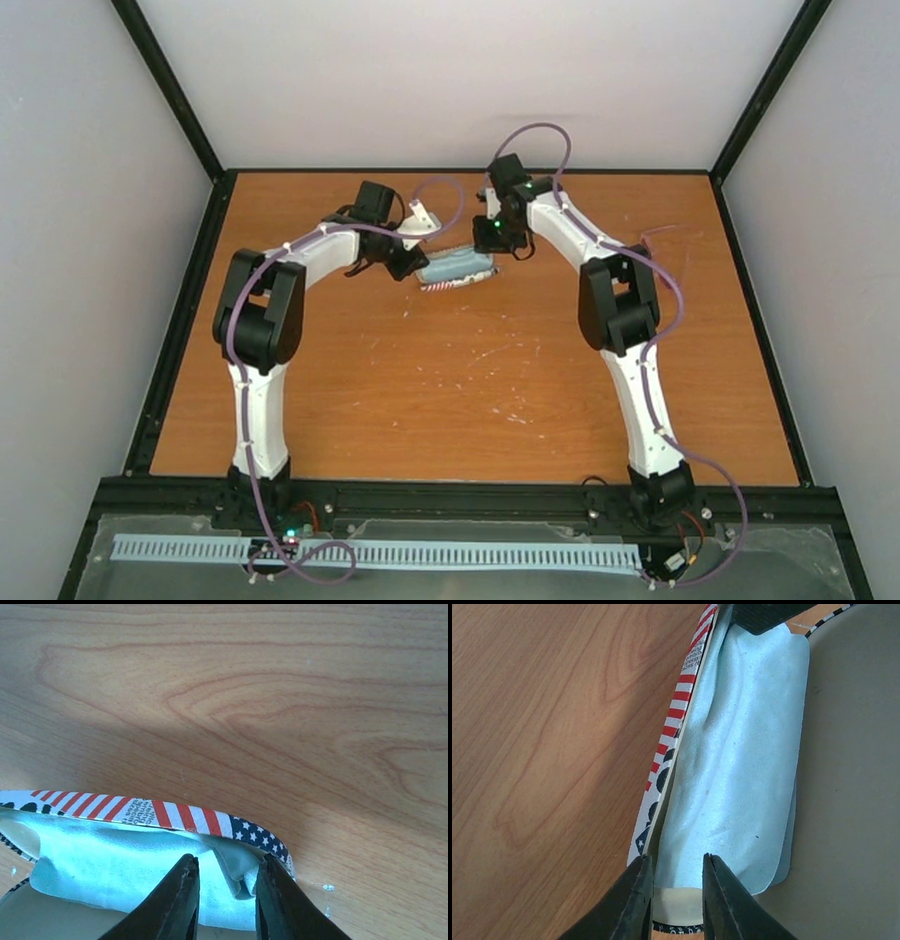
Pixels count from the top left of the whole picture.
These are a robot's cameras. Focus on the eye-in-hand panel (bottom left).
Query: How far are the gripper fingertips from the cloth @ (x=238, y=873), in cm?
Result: The straight-line distance between the gripper tips and the cloth @ (x=238, y=873) is 1.4cm.
